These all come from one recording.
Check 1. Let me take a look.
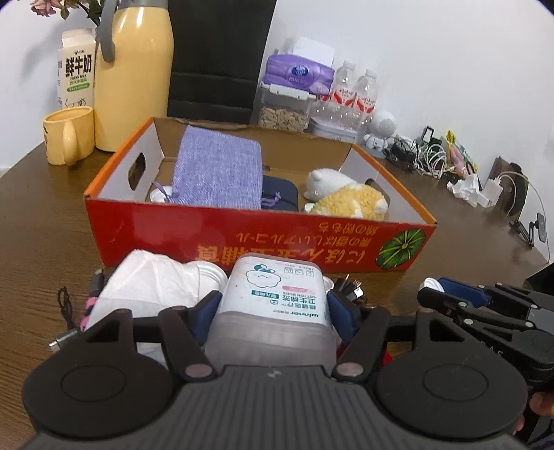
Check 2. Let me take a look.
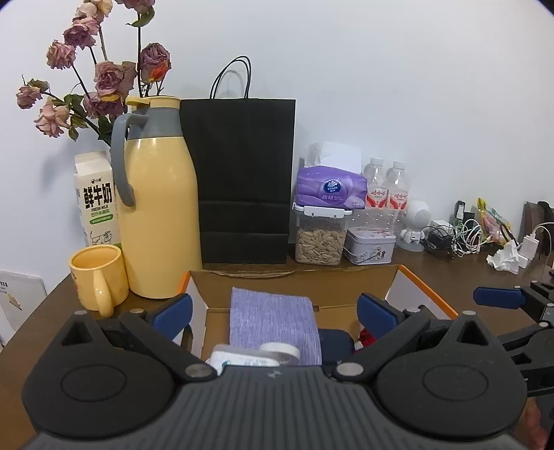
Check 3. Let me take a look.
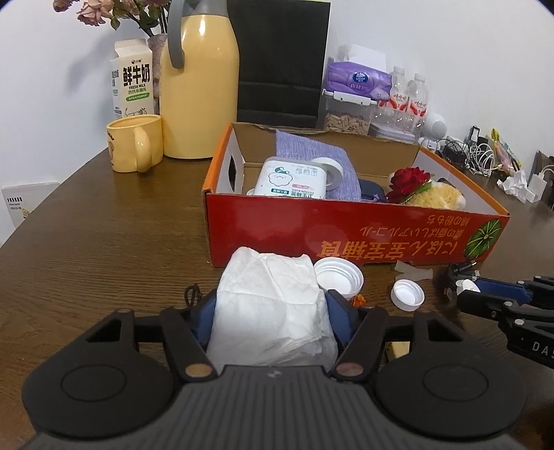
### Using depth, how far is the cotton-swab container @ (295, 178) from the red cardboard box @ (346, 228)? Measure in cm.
6.9

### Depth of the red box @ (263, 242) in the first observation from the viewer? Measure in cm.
20.3

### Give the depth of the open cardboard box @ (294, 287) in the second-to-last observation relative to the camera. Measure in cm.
36.9

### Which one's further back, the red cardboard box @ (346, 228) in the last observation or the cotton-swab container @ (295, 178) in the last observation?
cotton-swab container

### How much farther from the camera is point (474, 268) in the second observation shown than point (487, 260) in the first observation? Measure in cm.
16.8

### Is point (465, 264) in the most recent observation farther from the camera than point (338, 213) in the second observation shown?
no

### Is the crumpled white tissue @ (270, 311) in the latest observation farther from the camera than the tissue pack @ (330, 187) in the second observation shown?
no

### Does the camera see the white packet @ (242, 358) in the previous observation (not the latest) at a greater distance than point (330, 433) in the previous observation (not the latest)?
yes

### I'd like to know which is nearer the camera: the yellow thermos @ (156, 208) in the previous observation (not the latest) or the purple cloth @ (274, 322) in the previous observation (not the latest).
purple cloth

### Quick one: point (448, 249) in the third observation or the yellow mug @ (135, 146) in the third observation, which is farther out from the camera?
yellow mug @ (135, 146) in the third observation

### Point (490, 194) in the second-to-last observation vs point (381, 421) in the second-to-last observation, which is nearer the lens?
point (381, 421) in the second-to-last observation

